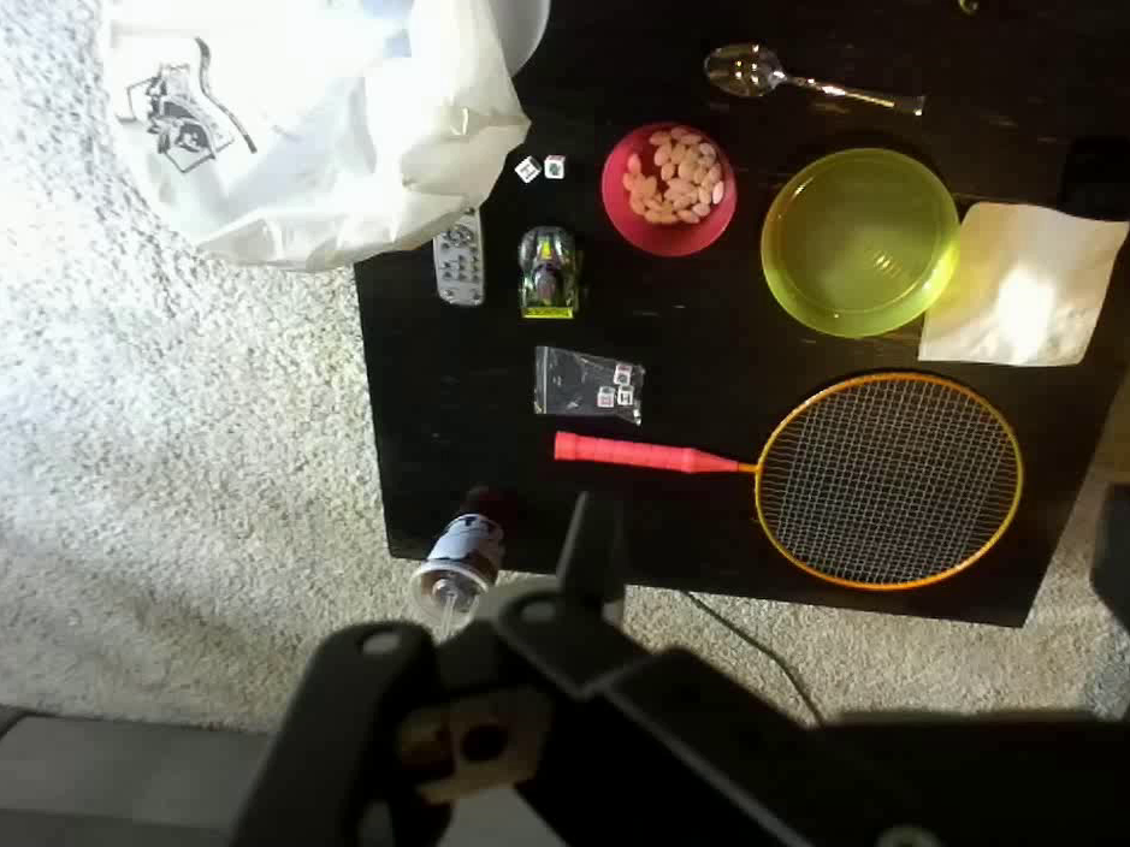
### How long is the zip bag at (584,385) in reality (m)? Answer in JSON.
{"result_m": 0.115}

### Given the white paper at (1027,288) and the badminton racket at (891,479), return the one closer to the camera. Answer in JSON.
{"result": "white paper"}

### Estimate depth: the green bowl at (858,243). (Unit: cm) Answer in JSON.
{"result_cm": 84.9}

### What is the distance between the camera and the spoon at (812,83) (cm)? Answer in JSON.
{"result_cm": 77.8}

